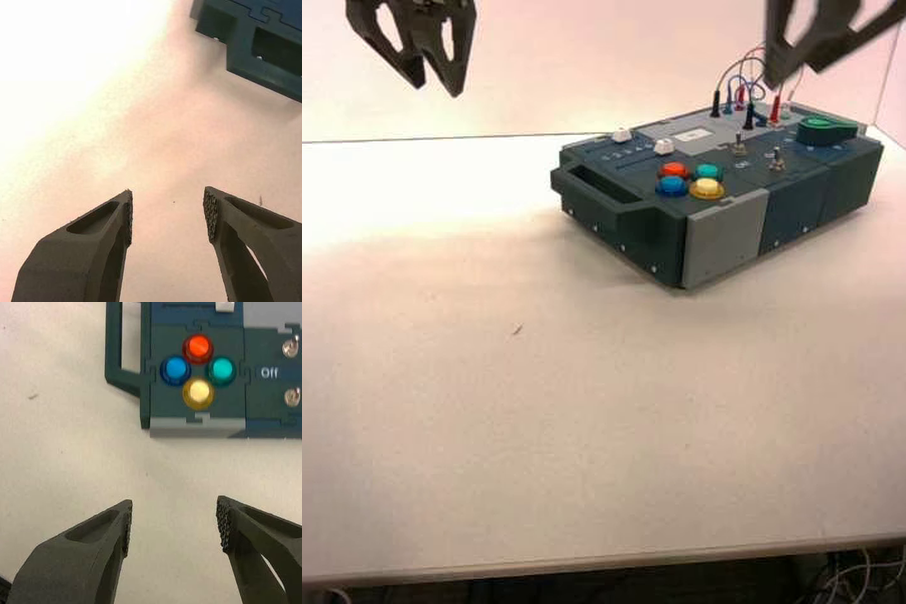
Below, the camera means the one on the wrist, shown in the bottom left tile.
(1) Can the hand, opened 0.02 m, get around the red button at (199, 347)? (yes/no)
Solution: No
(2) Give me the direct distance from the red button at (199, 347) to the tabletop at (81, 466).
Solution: Around 0.206 m
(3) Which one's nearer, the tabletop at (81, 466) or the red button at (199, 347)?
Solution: The red button
